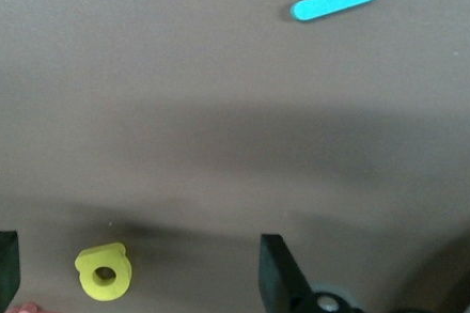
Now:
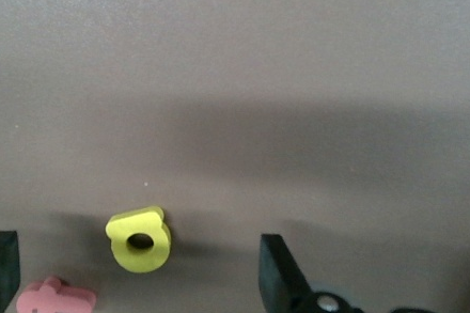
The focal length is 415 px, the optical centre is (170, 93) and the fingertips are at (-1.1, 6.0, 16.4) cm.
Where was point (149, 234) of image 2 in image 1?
[112, 268]
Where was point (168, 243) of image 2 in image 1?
[128, 274]
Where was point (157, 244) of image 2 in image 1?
[119, 276]
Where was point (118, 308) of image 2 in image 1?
out of view
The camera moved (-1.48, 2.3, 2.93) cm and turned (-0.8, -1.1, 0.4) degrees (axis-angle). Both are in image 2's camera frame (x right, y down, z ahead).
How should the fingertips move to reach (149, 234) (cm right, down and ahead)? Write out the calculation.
In image 1: (112, 268)
Lens distortion: small
Without the rotation = (112, 268) rotated by (0.8, 1.1, -0.4) degrees = (122, 261)
Parallax in x = 122 − 149 = -27 px
Pixels from centre = 122 − 170 = -48 px
Depth = (focal length × move right − pixels from centre × move ahead) ÷ parallax = (415 × (-1.48) − (-48) × 2.93) ÷ (-27) = (-614.2 − (-140.64)) ÷ (-27) = -473.56 ÷ (-27) = 17.5 cm
Right of the camera = (x − centre x) × depth ÷ focal length = (149 − 170) × 17.5 ÷ 415 = -0.9 cm
Down from the camera = (y − centre y) × depth ÷ focal length = (234 − 93) × 17.5 ÷ 415 = 5.9 cm
Offset = (right, down, depth) − fingertips = (-0.9, 5.9, 17.5) − (-1.1, 6.0, 16.4) = (0.2, -0.1, 1.1) cm
Between the fingers? maybe
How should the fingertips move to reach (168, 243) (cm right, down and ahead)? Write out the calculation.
In image 1: (128, 274)
Lens distortion: small
Without the rotation = (128, 274) rotated by (0.8, 1.1, -0.4) degrees = (137, 267)
Parallax in x = 137 − 168 = -31 px
Pixels from centre = 137 − 170 = -33 px
Depth = (focal length × move right − pixels from centre × move ahead) ÷ parallax = (415 × (-1.48) − (-33) × 2.93) ÷ (-31) = (-614.2 − (-96.69)) ÷ (-31) = -517.51 ÷ (-31) = 16.7 cm
Right of the camera = (x − centre x) × depth ÷ focal length = (168 − 170) × 16.7 ÷ 415 = -0.1 cm
Down from the camera = (y − centre y) × depth ÷ focal length = (243 − 93) × 16.7 ÷ 415 = 6.0 cm
Offset = (right, down, depth) − fingertips = (-0.1, 6.0, 16.7) − (-1.1, 6.0, 16.4) = (1.0, 0.0, 0.3) cm
Between the fingers? yes
